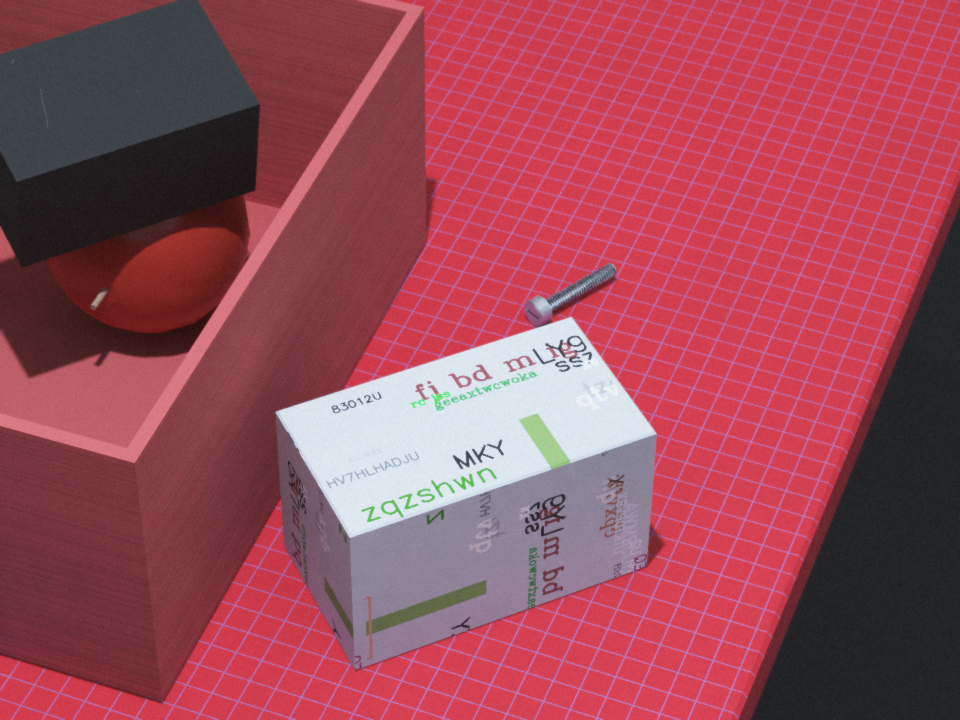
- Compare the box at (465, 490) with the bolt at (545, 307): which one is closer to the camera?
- Closer: the box
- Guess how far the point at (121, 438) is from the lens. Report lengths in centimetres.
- I'd say 103.0 centimetres.
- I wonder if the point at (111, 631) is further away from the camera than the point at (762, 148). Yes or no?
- No.
